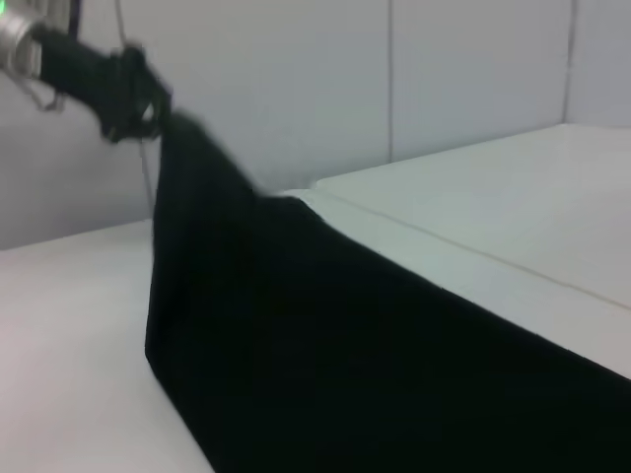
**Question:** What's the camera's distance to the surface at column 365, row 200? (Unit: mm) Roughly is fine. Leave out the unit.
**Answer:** 801

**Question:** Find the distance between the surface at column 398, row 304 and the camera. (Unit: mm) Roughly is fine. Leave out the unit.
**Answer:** 485

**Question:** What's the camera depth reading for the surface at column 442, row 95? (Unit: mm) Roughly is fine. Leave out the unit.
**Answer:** 1014

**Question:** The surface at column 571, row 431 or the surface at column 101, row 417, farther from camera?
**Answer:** surface at column 101, row 417

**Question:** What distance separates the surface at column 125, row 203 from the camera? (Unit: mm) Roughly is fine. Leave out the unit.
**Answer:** 829

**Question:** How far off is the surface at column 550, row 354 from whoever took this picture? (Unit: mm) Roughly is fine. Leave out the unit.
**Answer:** 402

